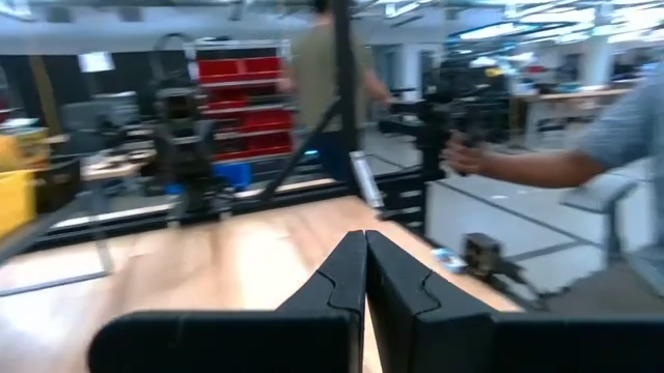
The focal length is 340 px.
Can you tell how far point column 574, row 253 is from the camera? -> About 2.07 metres from the camera.
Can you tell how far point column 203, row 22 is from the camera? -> About 3.96 metres from the camera.
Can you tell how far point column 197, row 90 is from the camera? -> About 0.58 metres from the camera.
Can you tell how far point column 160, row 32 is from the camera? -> About 3.83 metres from the camera.
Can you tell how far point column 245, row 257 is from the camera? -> About 0.56 metres from the camera.
